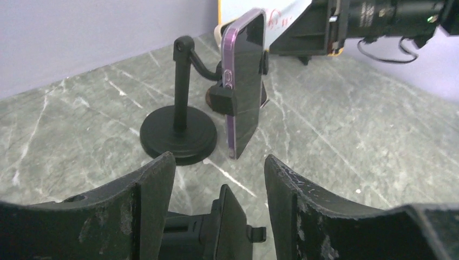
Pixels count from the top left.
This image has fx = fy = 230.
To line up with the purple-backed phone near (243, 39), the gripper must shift right.
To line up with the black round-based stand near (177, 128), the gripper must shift left.
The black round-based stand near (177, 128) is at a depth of 0.335 metres.
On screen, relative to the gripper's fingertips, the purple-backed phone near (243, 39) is higher.
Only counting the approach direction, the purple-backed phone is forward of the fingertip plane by 0.096 metres.
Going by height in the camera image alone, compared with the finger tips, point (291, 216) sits lower.
